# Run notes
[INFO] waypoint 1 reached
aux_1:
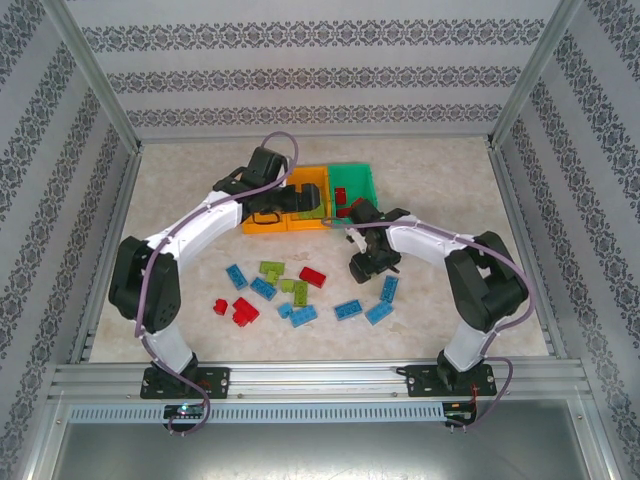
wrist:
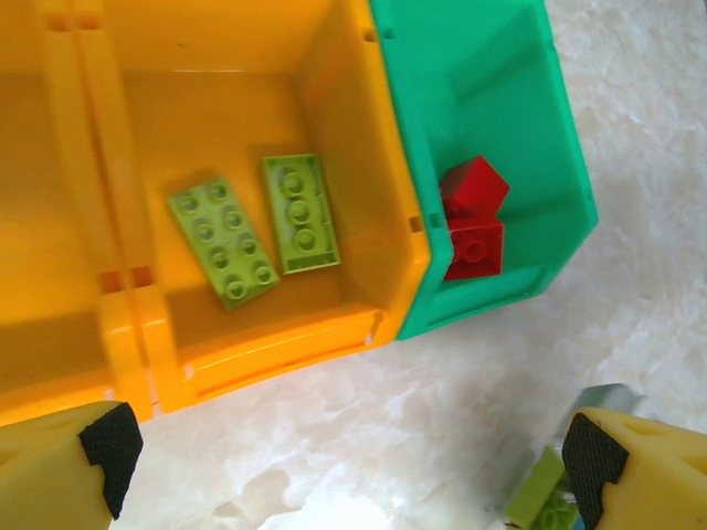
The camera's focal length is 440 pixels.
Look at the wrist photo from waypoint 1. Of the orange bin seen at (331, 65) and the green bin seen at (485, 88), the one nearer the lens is the orange bin.
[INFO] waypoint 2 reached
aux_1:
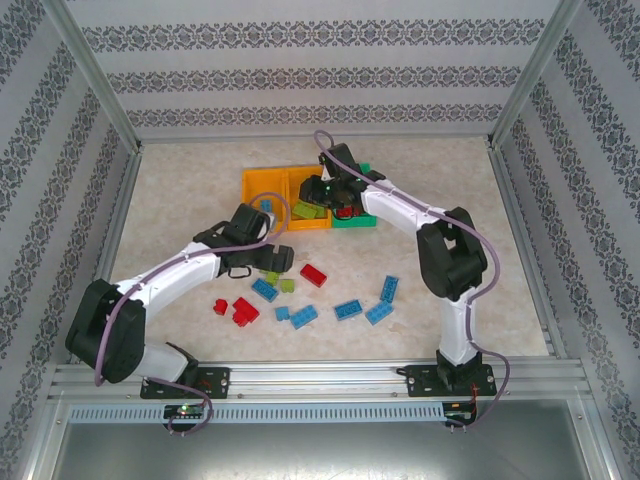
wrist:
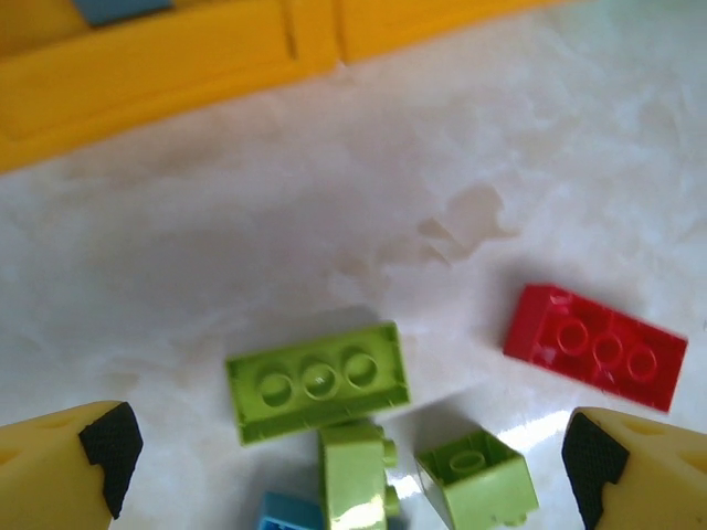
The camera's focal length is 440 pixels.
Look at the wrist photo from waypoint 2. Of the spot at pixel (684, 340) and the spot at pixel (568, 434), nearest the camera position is the spot at pixel (568, 434).
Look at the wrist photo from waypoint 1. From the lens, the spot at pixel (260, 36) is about nine inches away.
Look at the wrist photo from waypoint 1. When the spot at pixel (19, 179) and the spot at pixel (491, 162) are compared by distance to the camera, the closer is the spot at pixel (19, 179).
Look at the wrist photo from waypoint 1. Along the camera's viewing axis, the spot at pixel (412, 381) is eleven inches out.
